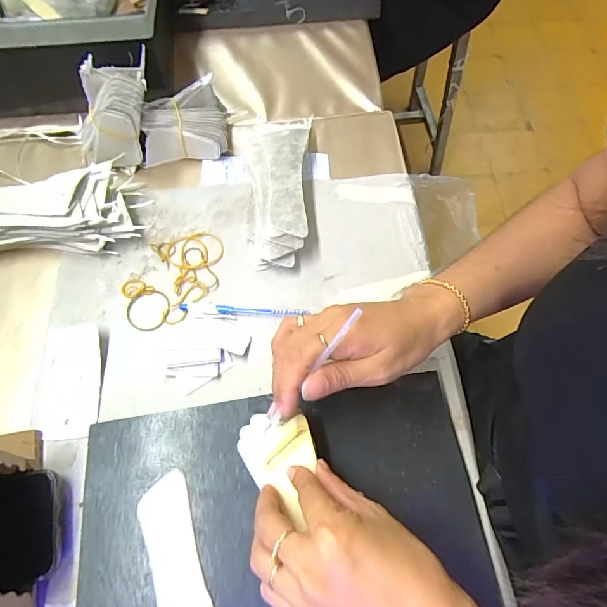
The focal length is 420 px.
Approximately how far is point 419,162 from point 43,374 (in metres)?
1.275

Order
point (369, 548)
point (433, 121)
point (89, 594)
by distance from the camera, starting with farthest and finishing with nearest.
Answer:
1. point (433, 121)
2. point (89, 594)
3. point (369, 548)

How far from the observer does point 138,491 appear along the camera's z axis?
0.338 m

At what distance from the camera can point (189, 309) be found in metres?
0.424

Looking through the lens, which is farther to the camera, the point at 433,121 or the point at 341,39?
the point at 433,121

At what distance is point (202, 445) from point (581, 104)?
1.824m

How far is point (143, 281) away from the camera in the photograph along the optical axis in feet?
1.444

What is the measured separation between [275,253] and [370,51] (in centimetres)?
36.9

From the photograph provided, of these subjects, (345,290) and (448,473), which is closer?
(448,473)

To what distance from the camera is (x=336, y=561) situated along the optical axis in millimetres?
227

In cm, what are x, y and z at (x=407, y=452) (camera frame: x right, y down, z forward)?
(8.7, 12.4, 35.3)

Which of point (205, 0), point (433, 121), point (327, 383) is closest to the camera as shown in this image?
point (327, 383)

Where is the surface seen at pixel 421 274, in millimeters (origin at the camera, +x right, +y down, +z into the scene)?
(122, -30, 439)

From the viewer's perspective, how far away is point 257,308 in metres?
0.423

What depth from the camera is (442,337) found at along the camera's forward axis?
12.40 inches

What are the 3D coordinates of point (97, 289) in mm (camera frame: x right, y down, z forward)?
(-212, -14, 437)

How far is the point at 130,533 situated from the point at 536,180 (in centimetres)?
166.0

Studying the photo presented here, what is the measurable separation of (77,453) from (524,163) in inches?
64.70

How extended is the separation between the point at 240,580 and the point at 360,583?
0.127 meters

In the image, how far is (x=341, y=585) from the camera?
22.6 centimetres

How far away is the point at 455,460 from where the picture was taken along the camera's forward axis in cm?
35.1

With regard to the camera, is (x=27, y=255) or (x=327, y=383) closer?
(x=327, y=383)

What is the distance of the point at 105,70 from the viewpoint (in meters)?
0.439
